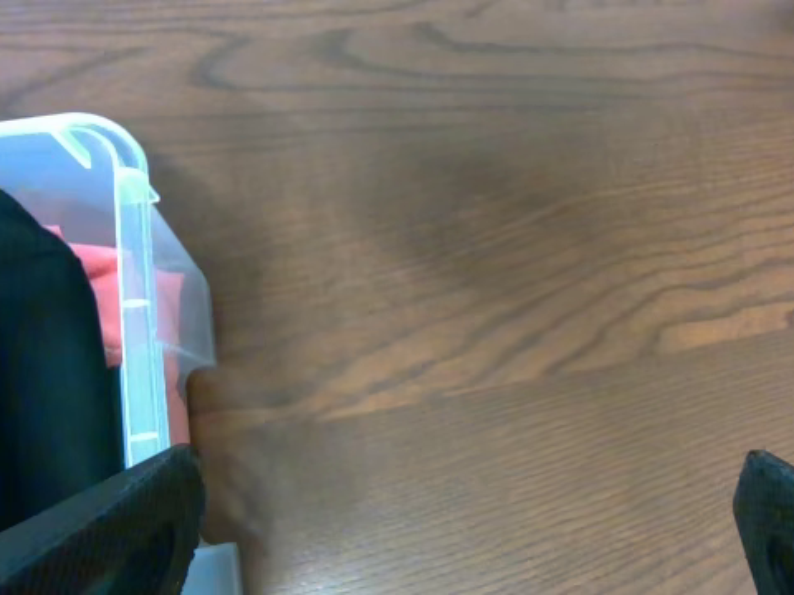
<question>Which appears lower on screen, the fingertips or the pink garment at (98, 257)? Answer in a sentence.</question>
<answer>The fingertips are lower in the picture.</answer>
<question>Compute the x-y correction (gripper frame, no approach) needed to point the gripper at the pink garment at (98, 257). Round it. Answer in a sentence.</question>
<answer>To center the pink garment at (98, 257) on the tool axis, the gripper moves 8 inches to the left and 1 inch down.</answer>
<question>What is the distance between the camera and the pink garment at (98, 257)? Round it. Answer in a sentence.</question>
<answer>Seen from the camera, the pink garment at (98, 257) lies at a depth of 11 inches.</answer>
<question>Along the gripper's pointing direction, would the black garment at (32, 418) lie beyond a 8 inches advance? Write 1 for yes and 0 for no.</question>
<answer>0</answer>
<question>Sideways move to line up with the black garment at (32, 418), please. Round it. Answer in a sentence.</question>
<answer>The horizontal offset in the image from the tool tip to the black garment at (32, 418) is 7 inches to the left.</answer>
